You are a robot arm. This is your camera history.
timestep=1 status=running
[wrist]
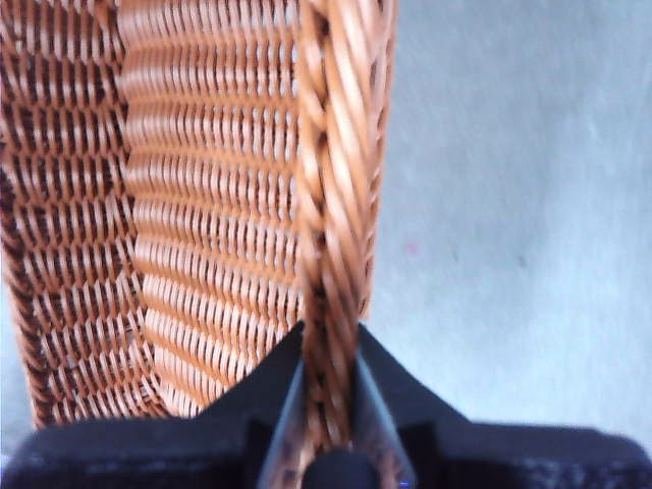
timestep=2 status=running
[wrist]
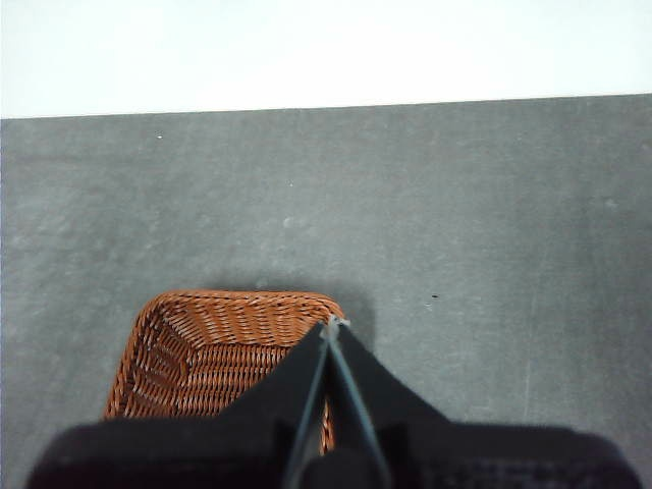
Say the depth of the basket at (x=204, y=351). Approx. 454 millimetres.
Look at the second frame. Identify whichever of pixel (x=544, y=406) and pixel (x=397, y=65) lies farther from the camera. Pixel (x=397, y=65).
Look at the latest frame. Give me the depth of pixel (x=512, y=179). Approx. 532 millimetres.
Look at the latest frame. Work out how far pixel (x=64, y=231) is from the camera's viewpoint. Approx. 575 millimetres.
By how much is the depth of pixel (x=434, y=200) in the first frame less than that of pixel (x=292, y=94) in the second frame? 211 millimetres.
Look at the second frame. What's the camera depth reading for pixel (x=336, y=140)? Approx. 600 millimetres.
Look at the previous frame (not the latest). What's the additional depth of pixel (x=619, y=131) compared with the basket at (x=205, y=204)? Approx. 171 millimetres.
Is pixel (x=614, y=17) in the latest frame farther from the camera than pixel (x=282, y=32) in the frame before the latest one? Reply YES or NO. YES.
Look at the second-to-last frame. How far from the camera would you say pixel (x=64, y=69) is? Approx. 226 millimetres.
